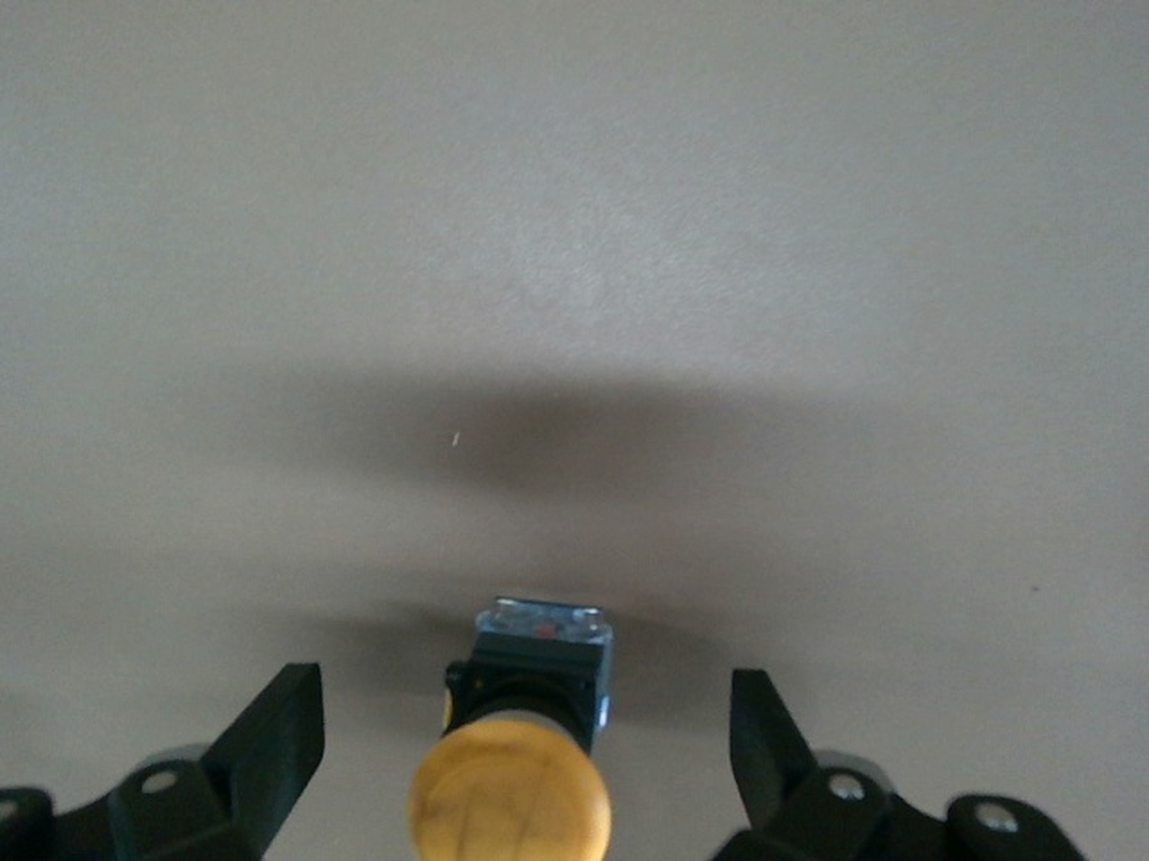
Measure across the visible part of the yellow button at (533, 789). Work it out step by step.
Physical span ≈ 3.7 cm
Edge pixels: (410, 789), (607, 789)
Span in the image = 607 - 410 = 197 px
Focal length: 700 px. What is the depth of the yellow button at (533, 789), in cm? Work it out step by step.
Distance = focal length · physical span / span in the image = 700 · 3.7 / 197 = 13.1 cm
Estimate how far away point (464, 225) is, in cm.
19.1
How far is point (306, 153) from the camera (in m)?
0.190
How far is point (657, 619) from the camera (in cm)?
20.4
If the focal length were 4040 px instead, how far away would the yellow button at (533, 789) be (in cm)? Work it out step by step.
Distance = focal length · physical span / span in the image = 4040 · 3.7 / 197 = 75.9 cm
